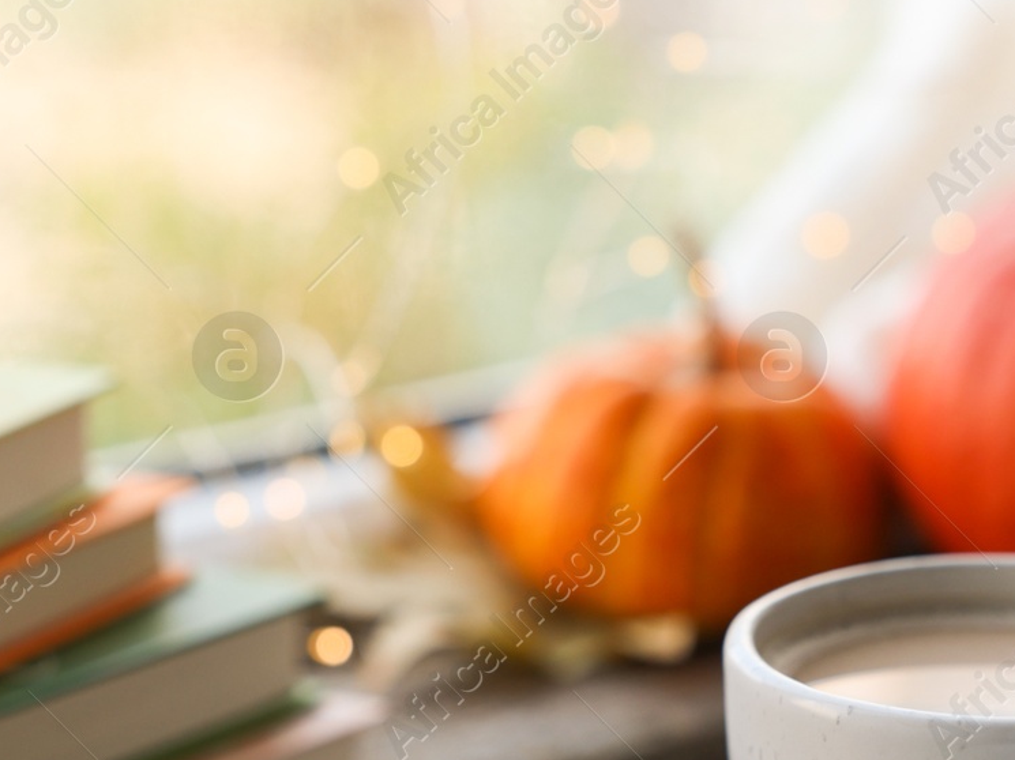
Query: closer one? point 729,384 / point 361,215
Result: Point 729,384.
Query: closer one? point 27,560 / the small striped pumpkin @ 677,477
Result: Point 27,560.
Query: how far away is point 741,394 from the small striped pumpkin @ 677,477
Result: 3.0 cm.
